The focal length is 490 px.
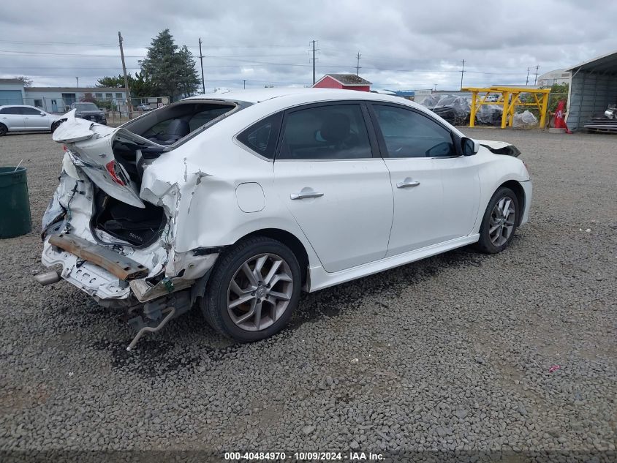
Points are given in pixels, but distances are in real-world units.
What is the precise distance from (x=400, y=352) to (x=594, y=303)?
1.94 meters

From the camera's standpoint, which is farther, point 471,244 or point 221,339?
point 471,244

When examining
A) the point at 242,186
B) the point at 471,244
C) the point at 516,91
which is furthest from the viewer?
the point at 516,91

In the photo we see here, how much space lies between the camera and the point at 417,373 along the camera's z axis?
314 cm

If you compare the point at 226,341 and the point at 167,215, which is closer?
the point at 167,215

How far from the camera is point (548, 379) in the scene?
308 centimetres

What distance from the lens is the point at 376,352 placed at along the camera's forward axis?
3403 millimetres

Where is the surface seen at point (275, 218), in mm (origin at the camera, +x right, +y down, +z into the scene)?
(-220, -89, 3310)

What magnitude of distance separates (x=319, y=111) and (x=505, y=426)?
2479 millimetres

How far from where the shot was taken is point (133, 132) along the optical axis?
4.06m

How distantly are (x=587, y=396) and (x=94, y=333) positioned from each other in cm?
334

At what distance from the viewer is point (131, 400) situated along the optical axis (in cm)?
290

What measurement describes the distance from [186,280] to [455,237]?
2759 millimetres

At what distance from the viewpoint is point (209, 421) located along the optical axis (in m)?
2.73

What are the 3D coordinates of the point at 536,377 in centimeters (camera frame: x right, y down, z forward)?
(144, 92, 309)

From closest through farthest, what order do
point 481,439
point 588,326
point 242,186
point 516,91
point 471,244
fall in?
point 481,439 < point 242,186 < point 588,326 < point 471,244 < point 516,91

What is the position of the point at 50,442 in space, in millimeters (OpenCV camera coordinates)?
(-1347, 1104, 2560)

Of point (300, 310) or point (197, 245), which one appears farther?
point (300, 310)

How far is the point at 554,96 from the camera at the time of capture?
28198 millimetres

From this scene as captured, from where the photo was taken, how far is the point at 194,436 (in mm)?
2619

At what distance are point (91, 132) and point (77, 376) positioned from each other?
155 centimetres

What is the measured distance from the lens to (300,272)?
368cm

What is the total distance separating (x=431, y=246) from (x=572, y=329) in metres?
1.33
